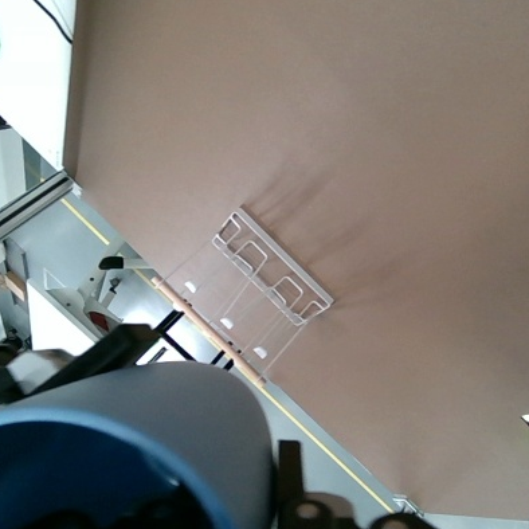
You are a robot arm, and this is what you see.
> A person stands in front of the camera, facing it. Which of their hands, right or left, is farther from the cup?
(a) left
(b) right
a
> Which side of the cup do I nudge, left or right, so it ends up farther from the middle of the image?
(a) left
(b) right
b
